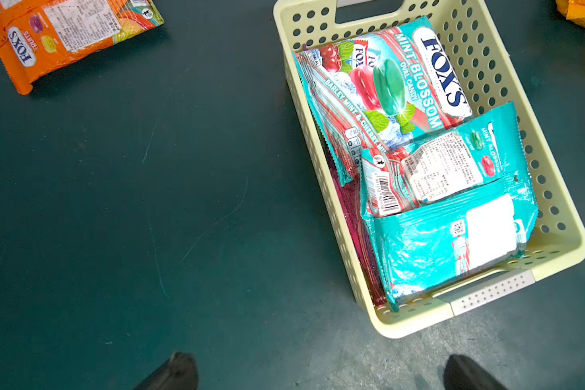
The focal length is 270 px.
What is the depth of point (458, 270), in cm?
23.5
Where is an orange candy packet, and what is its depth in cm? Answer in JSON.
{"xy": [63, 28], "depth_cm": 27.7}
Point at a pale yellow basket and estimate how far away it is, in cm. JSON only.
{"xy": [492, 70], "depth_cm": 27.1}
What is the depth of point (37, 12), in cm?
27.5
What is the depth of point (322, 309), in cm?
28.0
